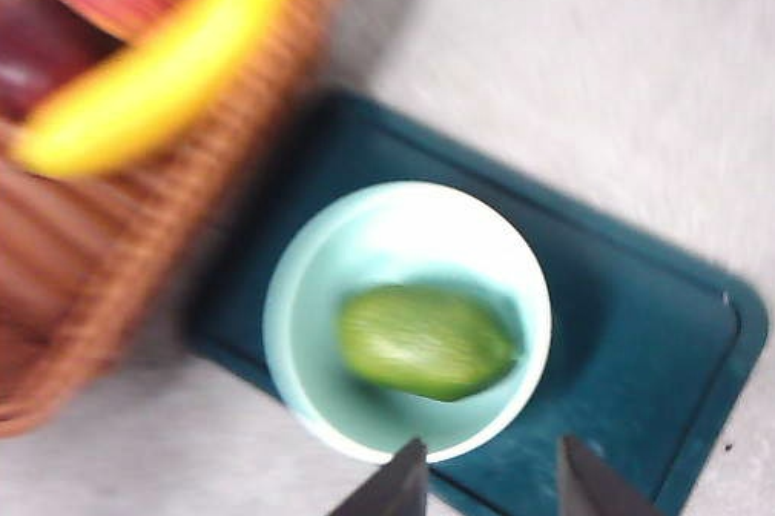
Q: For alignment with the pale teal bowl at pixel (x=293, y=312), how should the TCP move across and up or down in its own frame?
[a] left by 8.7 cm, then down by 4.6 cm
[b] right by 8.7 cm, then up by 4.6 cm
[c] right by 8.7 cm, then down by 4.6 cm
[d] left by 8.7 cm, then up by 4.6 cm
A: a
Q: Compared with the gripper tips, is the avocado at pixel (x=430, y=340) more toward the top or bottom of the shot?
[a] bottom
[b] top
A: b
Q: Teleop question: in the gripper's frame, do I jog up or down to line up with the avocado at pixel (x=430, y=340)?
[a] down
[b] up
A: a
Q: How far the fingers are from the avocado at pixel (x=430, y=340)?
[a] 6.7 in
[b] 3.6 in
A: a
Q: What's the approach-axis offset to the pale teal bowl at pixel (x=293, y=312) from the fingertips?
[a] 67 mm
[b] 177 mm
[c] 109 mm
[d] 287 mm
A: b
